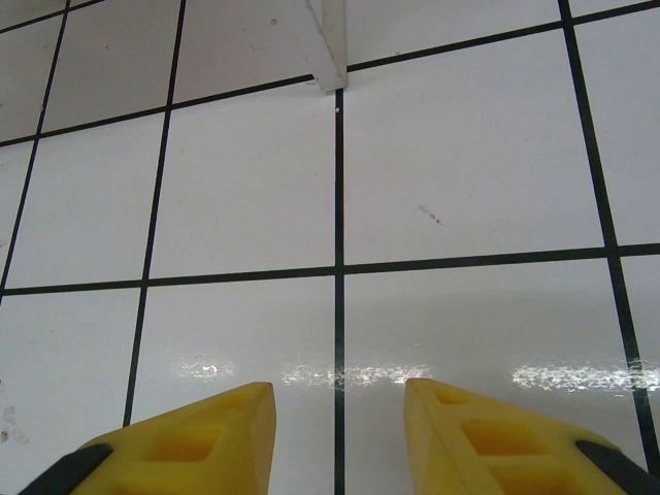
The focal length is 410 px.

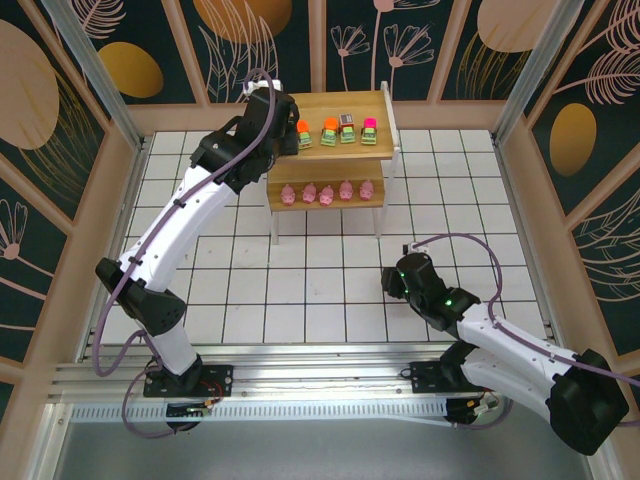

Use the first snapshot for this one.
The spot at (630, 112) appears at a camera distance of 152 mm.
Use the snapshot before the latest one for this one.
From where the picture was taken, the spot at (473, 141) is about 168 mm away.
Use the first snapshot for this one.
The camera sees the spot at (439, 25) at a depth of 188 mm.
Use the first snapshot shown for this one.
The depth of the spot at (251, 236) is 188 mm.
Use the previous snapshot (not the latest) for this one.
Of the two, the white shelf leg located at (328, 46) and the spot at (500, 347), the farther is the white shelf leg located at (328, 46).
